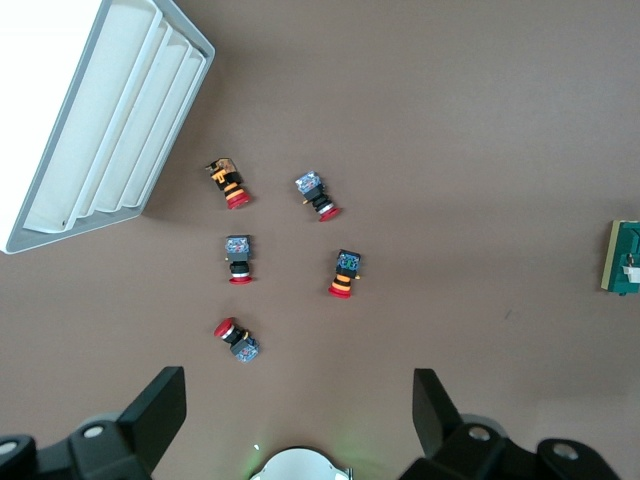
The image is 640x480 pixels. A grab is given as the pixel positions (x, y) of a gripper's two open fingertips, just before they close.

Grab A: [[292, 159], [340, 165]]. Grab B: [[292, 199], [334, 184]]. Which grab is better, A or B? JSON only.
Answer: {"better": "B", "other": "misses"}

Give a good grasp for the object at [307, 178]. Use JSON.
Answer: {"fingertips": [[303, 204], [331, 188]]}

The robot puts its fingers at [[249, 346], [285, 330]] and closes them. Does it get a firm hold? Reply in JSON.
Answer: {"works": false, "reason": "finger_hits_object"}

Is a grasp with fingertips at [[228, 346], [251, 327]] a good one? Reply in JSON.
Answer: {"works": true}

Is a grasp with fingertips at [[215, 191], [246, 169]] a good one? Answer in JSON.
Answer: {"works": true}

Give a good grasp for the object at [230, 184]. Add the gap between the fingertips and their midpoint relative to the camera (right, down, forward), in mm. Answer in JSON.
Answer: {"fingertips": [[217, 190], [245, 174]], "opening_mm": 51, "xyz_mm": [-145, -98, 611]}

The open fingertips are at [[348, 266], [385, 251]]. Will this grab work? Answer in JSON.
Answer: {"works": false, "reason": "finger_hits_object"}

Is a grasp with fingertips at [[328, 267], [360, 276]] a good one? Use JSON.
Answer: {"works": true}

